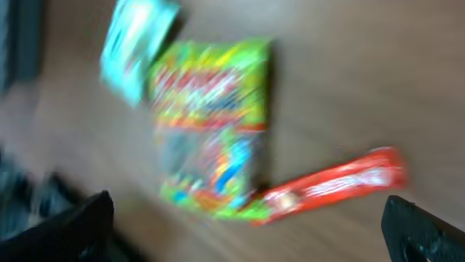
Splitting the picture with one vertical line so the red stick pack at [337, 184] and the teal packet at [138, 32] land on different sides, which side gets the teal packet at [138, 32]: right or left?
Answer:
left
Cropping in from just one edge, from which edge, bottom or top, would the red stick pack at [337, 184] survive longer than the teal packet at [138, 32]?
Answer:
top
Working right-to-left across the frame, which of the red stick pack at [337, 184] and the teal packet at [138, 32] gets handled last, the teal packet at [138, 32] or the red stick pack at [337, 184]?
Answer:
the teal packet
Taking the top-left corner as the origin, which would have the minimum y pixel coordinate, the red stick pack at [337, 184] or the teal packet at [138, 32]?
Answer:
the teal packet
